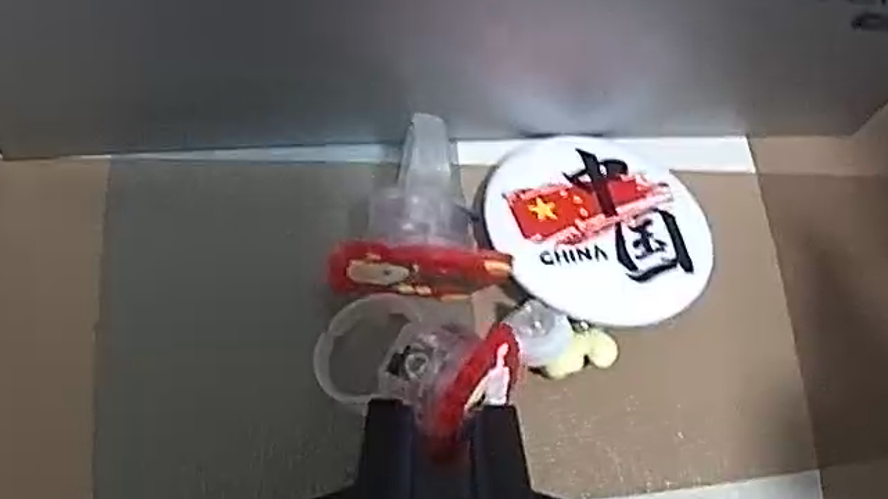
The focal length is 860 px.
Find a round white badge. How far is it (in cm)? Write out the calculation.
Position in the image: (610, 239)
Opposite edges: (493, 173), (702, 290)
Span in pixels = √((702 − 493)² + (290 − 173)²) = 240 px
True span ≈ 4.2 cm
Depth = focal length × true span / span in pixels = 860 × 4.2 / 240 = 15.1 cm
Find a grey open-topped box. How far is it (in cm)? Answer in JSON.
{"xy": [108, 2], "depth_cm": 10.7}
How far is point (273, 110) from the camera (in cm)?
13.9
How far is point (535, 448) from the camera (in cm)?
13.6
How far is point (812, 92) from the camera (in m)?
0.157
